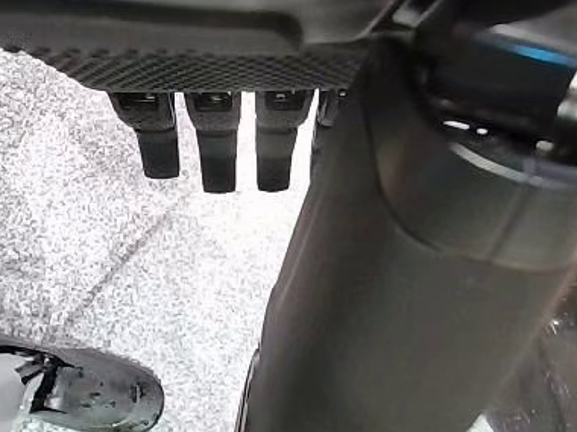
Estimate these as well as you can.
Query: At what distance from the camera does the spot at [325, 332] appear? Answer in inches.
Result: Around 2.5 in.
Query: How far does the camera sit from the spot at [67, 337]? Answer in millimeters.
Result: I'd say 426 mm.
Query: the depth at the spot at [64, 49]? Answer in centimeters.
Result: 6.0 cm.
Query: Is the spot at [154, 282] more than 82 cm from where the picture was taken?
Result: No.
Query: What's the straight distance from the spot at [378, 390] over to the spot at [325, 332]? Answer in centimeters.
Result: Approximately 1.2 cm.
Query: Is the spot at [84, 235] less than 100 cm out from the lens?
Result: Yes.
